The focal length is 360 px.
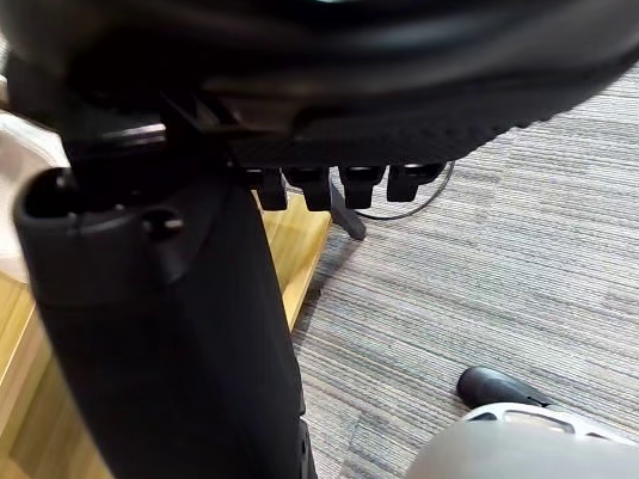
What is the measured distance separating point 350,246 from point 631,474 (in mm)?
518

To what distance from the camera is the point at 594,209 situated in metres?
0.511

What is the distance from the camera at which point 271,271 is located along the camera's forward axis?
6.6 centimetres

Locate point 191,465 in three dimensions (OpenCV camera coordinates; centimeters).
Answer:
(-1.9, 3.4, 5.3)

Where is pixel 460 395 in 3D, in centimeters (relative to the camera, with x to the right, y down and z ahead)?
(19.9, 22.1, 50.0)

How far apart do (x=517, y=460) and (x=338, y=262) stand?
19.88 inches

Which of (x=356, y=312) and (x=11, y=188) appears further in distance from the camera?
(x=356, y=312)

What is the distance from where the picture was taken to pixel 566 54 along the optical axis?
0.151ft

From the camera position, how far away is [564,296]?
0.494 m

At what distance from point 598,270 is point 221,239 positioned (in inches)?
23.15

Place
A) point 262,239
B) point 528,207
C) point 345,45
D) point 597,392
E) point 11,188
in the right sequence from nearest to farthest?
point 345,45
point 262,239
point 11,188
point 597,392
point 528,207

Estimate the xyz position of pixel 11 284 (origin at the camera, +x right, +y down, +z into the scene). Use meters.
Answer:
(-0.200, 0.030, 0.232)

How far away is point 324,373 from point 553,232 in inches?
16.00

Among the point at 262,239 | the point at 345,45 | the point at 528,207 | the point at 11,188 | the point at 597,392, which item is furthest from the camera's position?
the point at 528,207

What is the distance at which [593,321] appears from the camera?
18.64 inches

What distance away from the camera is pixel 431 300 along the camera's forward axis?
1.820ft

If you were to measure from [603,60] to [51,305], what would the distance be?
3.02 inches

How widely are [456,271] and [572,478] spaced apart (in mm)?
455

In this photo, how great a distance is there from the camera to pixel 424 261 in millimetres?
576

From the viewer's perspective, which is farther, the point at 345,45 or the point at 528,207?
the point at 528,207

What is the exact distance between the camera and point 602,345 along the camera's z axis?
46.2 cm

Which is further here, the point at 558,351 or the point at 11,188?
the point at 558,351

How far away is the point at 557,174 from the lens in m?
0.542
